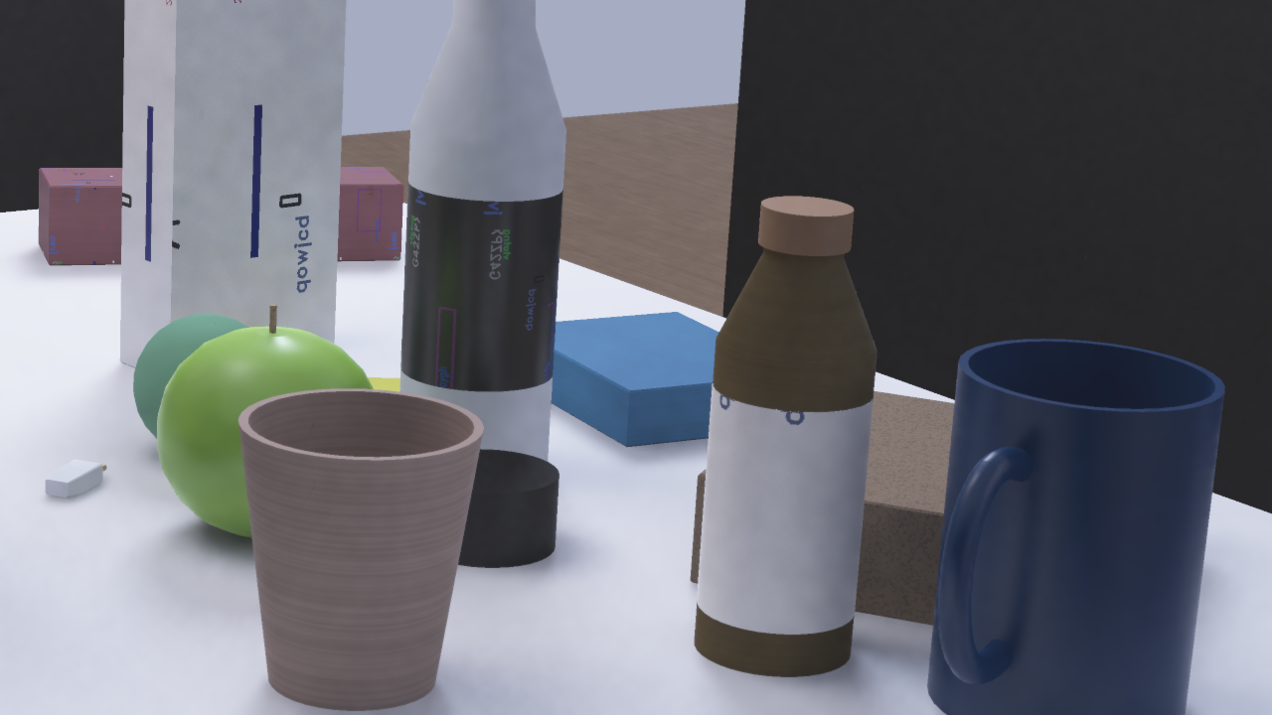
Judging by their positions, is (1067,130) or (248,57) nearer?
(248,57)

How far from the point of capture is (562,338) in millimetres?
1209

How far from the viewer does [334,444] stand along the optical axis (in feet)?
2.932

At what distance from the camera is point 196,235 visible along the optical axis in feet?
3.879

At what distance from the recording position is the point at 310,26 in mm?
1199

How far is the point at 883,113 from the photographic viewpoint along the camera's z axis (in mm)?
1706

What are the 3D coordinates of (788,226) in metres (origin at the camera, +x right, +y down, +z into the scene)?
(0.049, -0.042, 0.880)

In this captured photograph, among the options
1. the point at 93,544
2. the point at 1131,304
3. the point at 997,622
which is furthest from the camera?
the point at 1131,304

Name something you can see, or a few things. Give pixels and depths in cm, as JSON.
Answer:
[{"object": "plug", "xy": [75, 479], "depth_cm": 103.4}, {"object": "mug", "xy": [1073, 530], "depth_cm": 84.3}]

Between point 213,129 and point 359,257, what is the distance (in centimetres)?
25.6

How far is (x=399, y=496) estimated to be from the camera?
0.831 meters

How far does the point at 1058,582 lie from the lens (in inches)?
33.40

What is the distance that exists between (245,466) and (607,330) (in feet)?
1.294

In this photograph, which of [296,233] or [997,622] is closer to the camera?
[997,622]

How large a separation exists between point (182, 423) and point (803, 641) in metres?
0.237

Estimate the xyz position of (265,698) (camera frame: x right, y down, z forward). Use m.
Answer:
(-0.115, 0.106, 0.862)

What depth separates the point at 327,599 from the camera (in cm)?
84.2

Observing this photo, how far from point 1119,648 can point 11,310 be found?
2.067 ft
